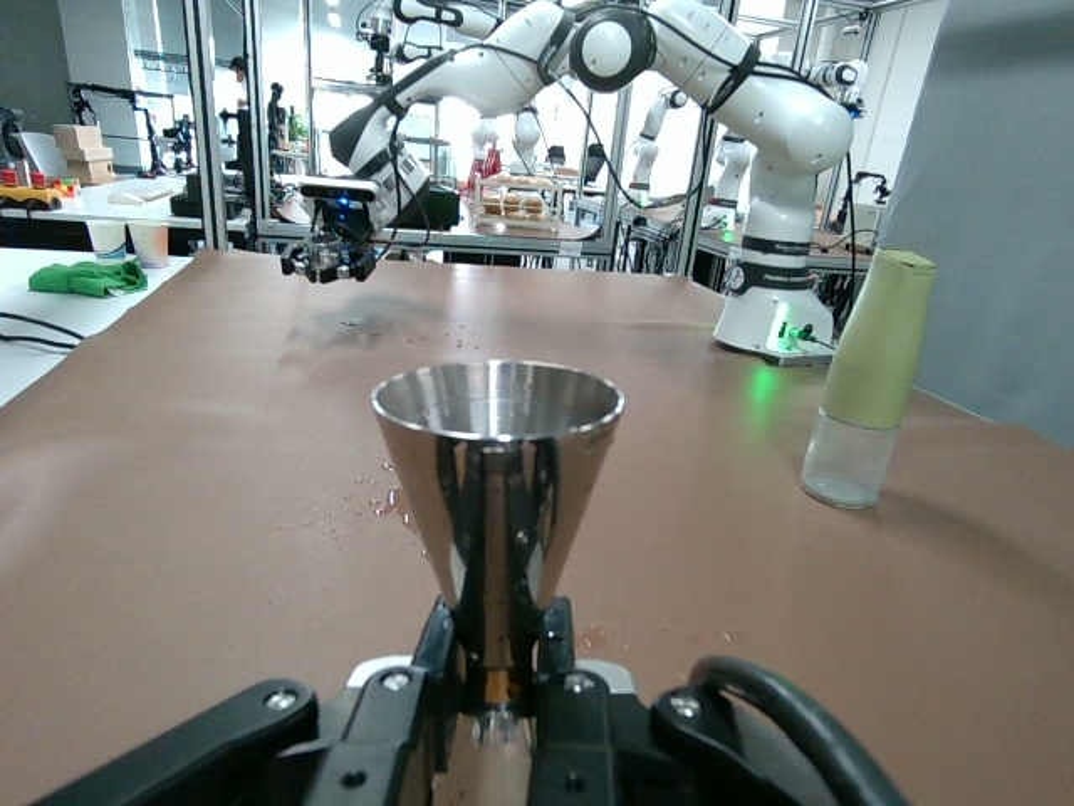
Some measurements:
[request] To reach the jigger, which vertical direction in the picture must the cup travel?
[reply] down
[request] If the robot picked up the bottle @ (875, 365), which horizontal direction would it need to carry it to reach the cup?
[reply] left
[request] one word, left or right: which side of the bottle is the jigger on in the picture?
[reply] left
